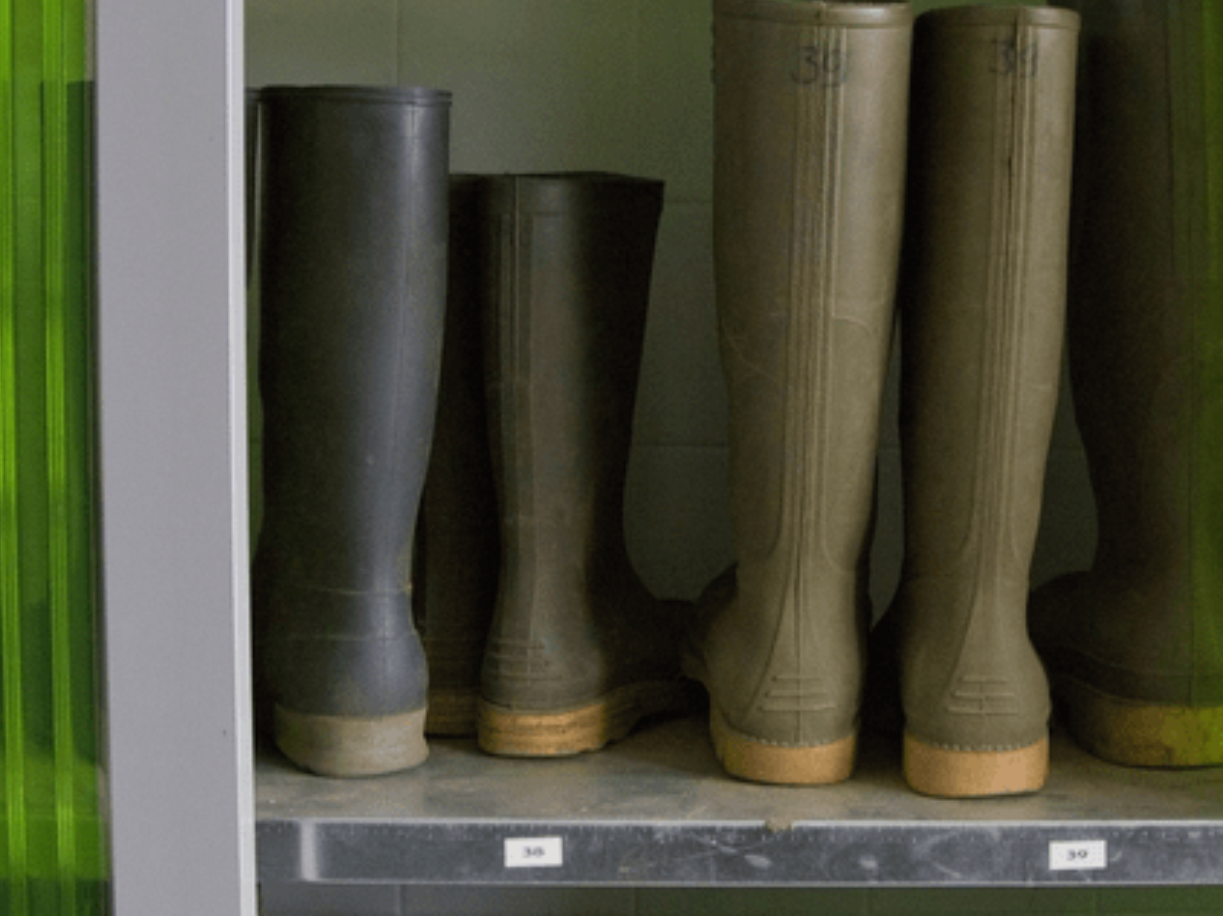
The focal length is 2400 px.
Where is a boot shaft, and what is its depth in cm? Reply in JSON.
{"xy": [798, 366], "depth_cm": 109.6}
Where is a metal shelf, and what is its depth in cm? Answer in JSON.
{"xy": [812, 833], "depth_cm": 108.3}
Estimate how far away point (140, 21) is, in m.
1.015
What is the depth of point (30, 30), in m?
1.039
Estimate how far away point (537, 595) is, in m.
1.173
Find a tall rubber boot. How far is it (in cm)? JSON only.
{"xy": [1154, 355], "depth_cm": 116.5}
